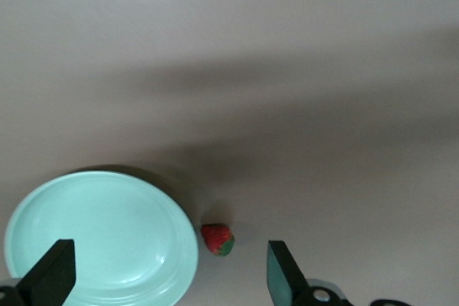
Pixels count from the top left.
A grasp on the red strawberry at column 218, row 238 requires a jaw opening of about 3.3 centimetres.
